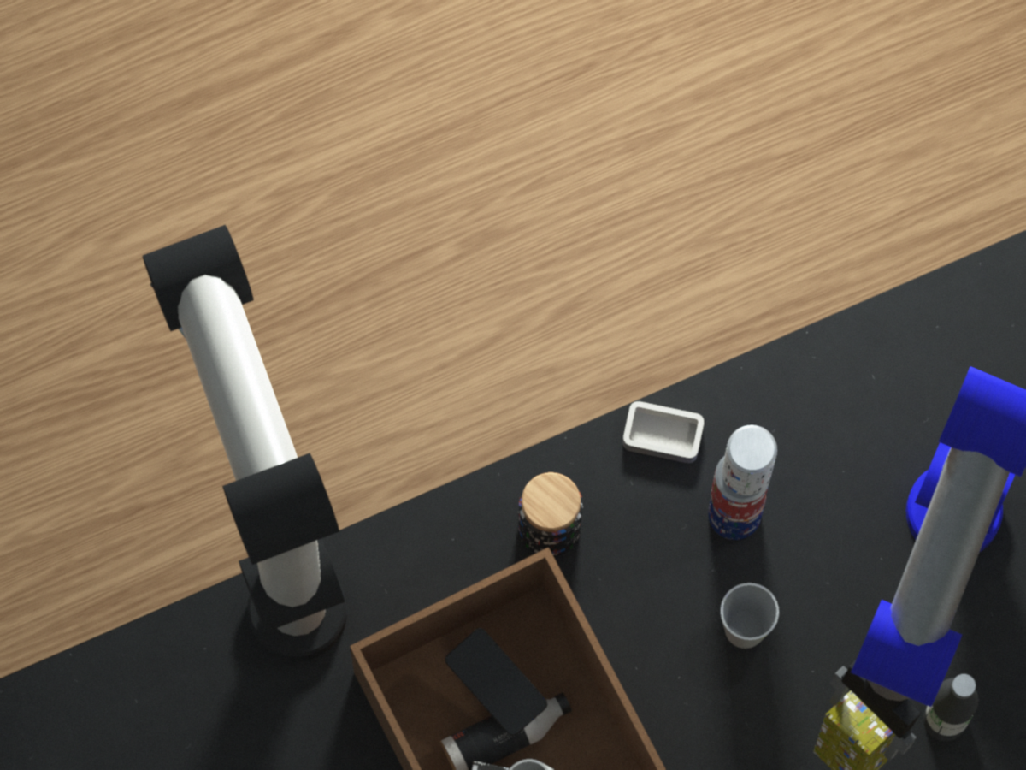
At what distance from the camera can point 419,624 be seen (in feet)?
17.639

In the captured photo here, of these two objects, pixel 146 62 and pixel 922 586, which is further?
pixel 146 62

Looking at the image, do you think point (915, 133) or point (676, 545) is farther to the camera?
point (915, 133)

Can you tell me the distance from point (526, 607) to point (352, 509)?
106.4cm

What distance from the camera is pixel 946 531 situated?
490.5 centimetres

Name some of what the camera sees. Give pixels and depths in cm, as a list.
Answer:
- bottle [496, 740]: 541.5 cm
- can [749, 459]: 523.7 cm

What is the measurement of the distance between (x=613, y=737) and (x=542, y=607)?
209 millimetres

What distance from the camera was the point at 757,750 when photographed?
17.965 ft

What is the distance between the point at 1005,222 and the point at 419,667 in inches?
65.60

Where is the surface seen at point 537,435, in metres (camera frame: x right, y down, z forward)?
(0.040, 0.083, 6.585)

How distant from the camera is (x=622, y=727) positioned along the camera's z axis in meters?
5.445

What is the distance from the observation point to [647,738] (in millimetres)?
5307

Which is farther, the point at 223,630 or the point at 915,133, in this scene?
the point at 915,133

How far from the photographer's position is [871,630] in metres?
4.966

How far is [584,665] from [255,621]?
45.9 centimetres

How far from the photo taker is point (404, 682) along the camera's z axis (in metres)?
5.497

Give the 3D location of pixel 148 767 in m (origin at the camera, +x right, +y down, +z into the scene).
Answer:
(-0.501, 0.526, 5.464)

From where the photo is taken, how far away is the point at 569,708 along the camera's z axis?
544.8cm
